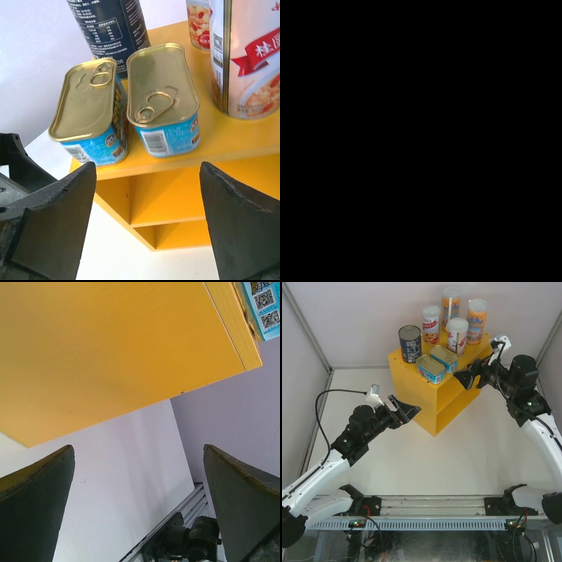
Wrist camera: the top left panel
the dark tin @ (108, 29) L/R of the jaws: left
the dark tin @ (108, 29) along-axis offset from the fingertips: 0.154 m
